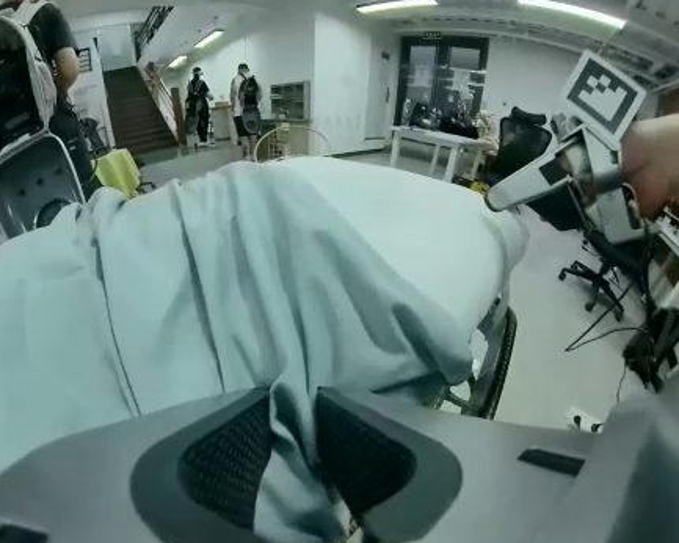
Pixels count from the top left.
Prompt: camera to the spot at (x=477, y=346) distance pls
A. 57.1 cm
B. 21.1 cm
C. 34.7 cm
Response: C

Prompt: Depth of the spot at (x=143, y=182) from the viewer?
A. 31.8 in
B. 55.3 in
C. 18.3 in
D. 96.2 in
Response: D

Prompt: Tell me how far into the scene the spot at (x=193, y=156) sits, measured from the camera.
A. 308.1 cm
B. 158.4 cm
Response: A

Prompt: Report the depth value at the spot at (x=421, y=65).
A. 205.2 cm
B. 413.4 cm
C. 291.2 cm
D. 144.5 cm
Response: B

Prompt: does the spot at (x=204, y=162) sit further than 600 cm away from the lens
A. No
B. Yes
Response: A

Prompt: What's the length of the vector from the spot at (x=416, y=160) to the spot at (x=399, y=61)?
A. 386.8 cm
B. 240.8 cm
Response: B

